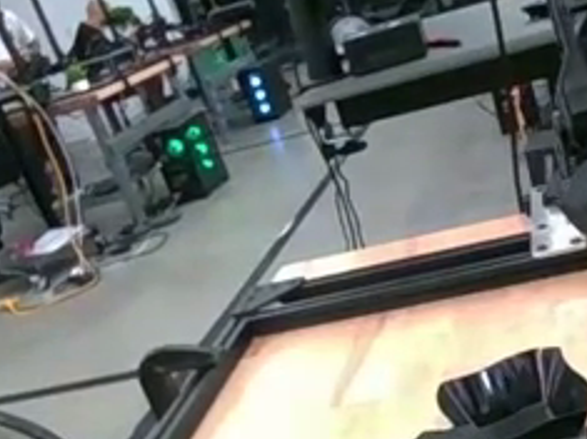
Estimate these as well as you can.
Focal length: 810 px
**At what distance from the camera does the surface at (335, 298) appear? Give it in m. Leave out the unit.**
0.784

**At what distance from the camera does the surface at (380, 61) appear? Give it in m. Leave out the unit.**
1.205

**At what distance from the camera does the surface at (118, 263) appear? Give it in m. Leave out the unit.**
4.884

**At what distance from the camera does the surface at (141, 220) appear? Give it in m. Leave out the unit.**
5.391

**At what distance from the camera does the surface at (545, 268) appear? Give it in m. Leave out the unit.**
0.704

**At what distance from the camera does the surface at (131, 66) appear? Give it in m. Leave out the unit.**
5.792

